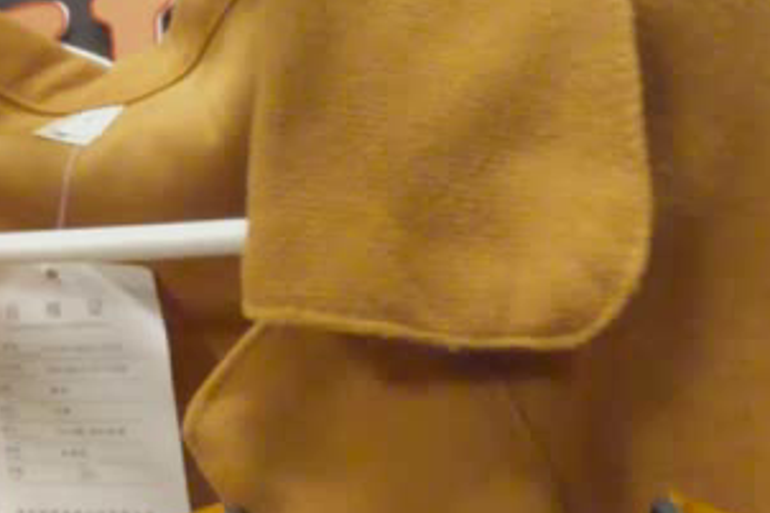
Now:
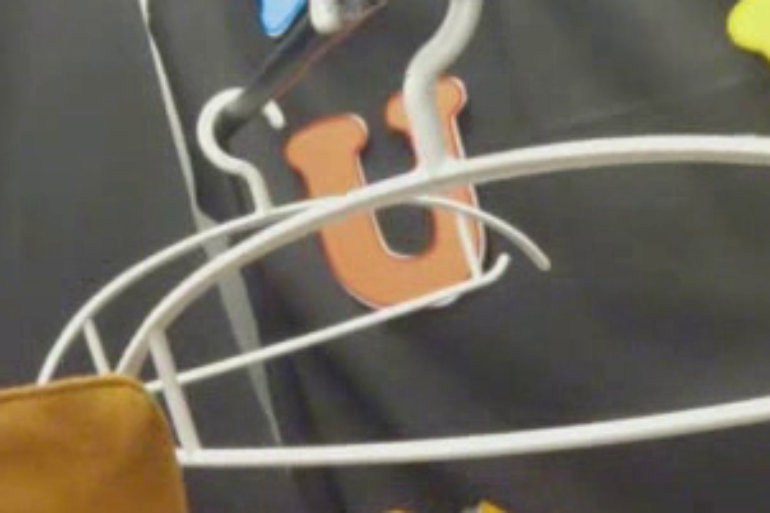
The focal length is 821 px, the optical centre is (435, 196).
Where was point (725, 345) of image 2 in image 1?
hidden
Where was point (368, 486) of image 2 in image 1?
hidden
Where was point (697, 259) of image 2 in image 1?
hidden
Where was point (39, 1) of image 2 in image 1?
out of view
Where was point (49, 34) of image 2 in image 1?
out of view
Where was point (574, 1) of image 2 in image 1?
out of view
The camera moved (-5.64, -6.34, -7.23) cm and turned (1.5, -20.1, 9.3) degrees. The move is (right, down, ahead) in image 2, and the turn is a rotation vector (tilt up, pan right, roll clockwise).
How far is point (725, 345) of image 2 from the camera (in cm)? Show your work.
Match in image 1: hidden, so can't triangulate
Estimated depth ≈ 77.5 cm
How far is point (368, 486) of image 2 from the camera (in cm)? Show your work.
Match in image 1: hidden, so can't triangulate
Estimated depth ≈ 106.3 cm
